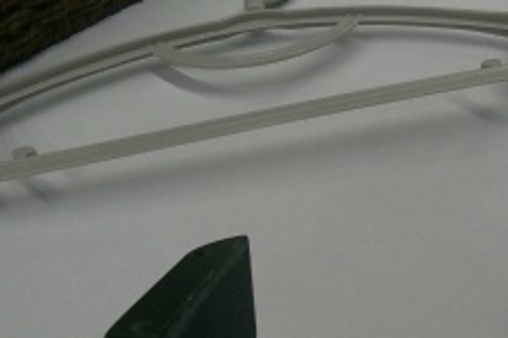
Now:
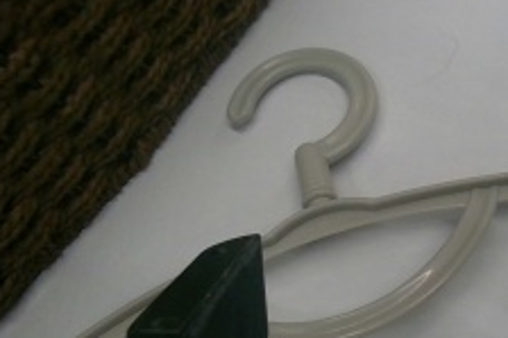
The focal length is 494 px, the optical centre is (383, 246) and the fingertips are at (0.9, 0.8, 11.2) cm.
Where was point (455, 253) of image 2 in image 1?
[327, 40]
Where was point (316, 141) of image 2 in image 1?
out of view
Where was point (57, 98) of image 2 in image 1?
out of view
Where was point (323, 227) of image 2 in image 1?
[254, 24]
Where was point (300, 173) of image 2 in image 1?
[246, 4]
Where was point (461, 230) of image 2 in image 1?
[334, 30]
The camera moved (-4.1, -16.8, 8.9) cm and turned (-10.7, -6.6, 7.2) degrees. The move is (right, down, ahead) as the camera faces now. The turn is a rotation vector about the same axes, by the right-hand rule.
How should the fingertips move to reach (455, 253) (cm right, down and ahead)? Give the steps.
In image 1: (327, 40)
Lens distortion: small
Without the rotation = (327, 40) rotated by (10.7, 6.6, -7.2) degrees = (348, -70)
Disparity in y = -70 − 253 = -323 px
Pixels from centre = -70 − 246 = -316 px
Depth = (focal length × move down − pixels from centre × move ahead) ÷ disparity = (494 × (-16.8) − (-316) × 8.9) ÷ (-323) = (-8299.2 − (-2812.4)) ÷ (-323) = -5486.8 ÷ (-323) = 17.0 cm
Right of the camera = (x − centre x) × depth ÷ focal length = (455 − 383) × 17.0 ÷ 494 = 2.5 cm
Down from the camera = (y − centre y) × depth ÷ focal length = (253 − 246) × 17.0 ÷ 494 = 0.2 cm
Offset = (right, down, depth) − fingertips = (2.5, 0.2, 17.0) − (0.9, 0.8, 11.2) = (1.6, -0.6, 5.8) cm
Would closing now pinch that exact spot? no
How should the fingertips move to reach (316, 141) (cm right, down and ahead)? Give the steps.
In image 1: out of view, so can't triangulate
Depth by eye ≈ 19.5 cm
Right of the camera = (x − centre x) × depth ÷ focal length = (316 − 383) × 19.5 ÷ 494 = -2.6 cm
Down from the camera = (y − centre y) × depth ÷ focal length = (141 − 246) × 19.5 ÷ 494 = -4.1 cm
Offset = (right, down, depth) − fingertips = (-2.6, -4.1, 19.5) − (0.9, 0.8, 11.2) = (-3.5, -4.9, 8.3) cm
Would closing now pinch that exact spot? no
